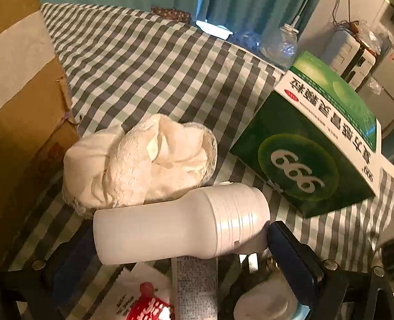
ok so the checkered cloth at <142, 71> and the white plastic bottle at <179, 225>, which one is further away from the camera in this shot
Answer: checkered cloth
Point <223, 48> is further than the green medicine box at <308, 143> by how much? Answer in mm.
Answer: 94
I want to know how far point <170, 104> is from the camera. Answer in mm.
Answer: 168
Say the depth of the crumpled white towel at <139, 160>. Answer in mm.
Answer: 108
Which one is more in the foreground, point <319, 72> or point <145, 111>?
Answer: point <319, 72>
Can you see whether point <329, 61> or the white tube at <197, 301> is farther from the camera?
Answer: point <329, 61>
